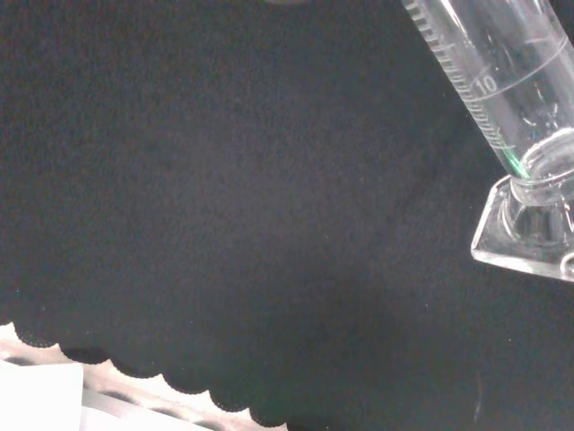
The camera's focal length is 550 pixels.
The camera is 302 millimetres above the tabletop.
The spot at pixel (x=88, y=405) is 0 millimetres above the tabletop.
